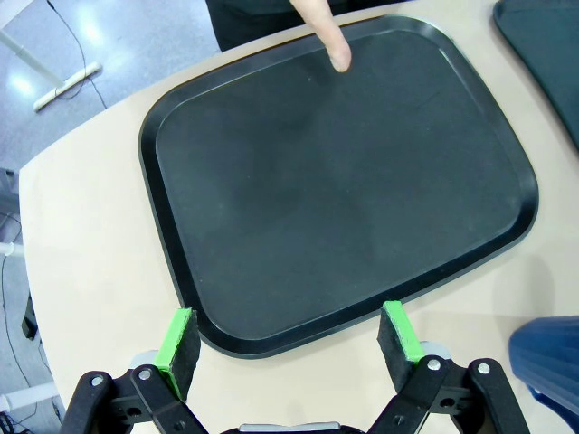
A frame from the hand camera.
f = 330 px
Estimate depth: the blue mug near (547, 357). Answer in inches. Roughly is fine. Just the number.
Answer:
7
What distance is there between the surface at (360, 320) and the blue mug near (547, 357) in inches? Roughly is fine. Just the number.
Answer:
6
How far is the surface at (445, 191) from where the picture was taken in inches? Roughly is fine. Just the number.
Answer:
10
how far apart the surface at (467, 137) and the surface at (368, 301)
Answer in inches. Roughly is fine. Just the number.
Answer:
7
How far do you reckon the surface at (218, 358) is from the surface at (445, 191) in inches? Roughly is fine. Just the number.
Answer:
10
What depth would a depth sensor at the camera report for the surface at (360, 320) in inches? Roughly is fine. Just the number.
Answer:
9
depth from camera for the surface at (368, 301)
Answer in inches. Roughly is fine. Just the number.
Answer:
10
